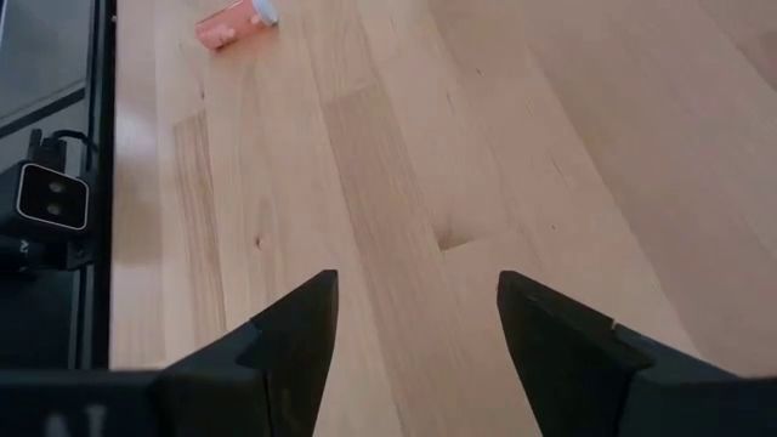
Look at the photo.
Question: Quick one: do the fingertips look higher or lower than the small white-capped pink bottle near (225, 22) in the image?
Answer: The fingertips are lower in the image.

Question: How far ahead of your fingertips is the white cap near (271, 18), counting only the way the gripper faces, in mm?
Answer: Estimated 256 mm.

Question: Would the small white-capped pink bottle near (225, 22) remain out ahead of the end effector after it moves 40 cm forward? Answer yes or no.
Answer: no

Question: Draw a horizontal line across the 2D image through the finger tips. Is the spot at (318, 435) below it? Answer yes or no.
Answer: Yes.

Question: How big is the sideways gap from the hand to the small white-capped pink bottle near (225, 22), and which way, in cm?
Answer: Roughly 14.2 cm left.

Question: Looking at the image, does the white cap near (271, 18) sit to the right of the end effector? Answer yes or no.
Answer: no

